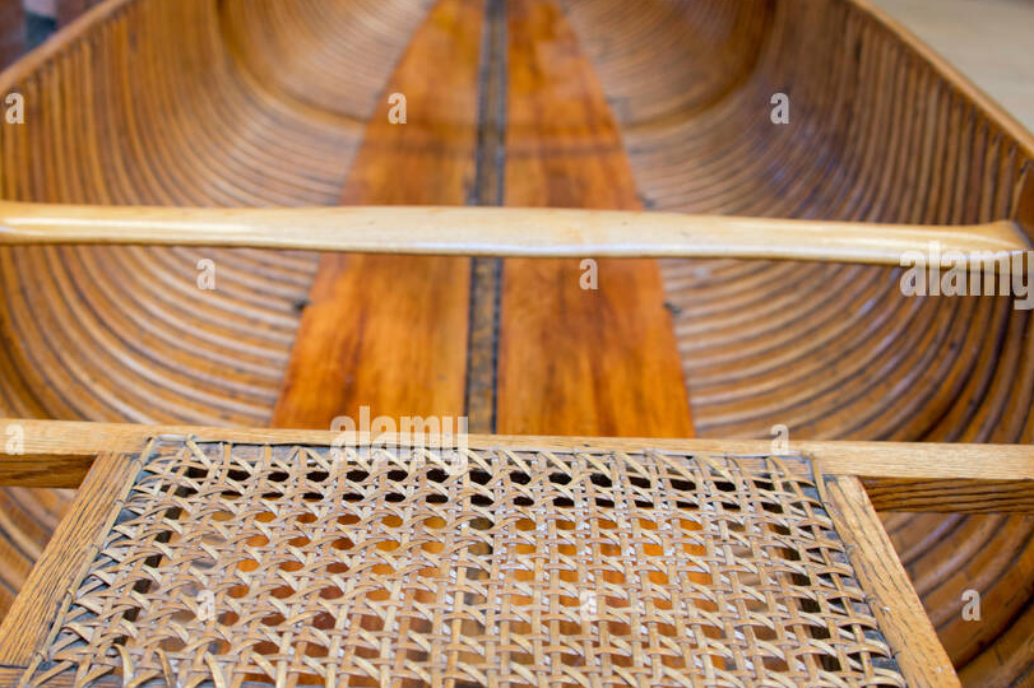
Please tell me the depth of the caned seat as seen from the camera.
1. 467 millimeters
2. 998 millimeters
=> 2.
